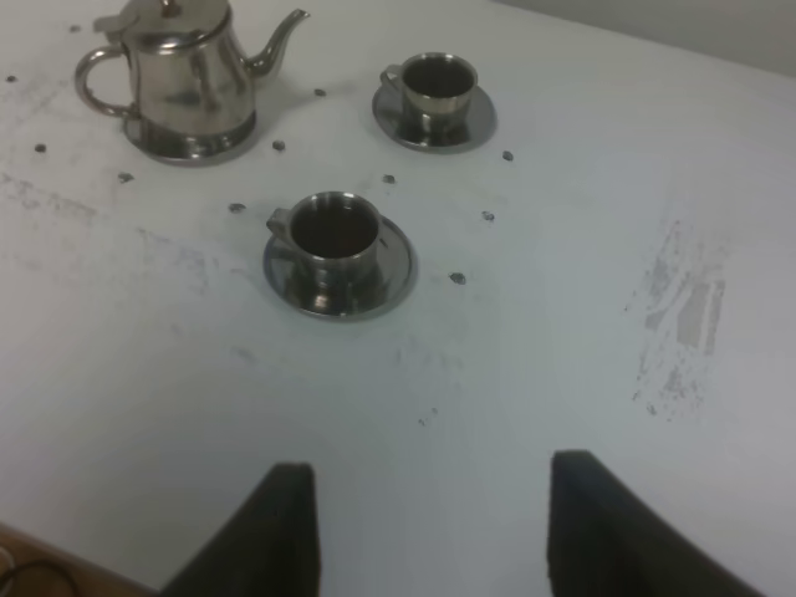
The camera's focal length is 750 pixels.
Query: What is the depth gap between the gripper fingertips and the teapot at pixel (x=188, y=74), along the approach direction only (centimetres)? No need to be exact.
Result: 42 centimetres
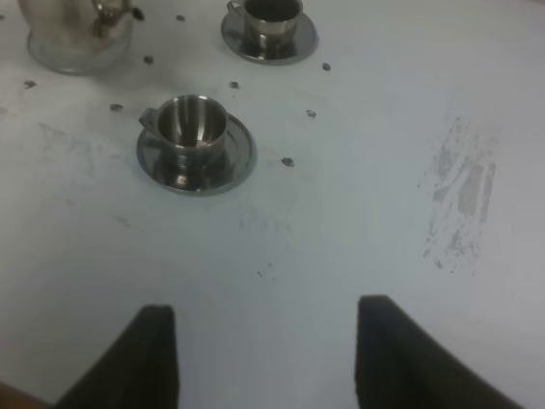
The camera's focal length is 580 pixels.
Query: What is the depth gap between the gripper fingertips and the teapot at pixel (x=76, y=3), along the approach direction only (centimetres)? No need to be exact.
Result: 38 centimetres
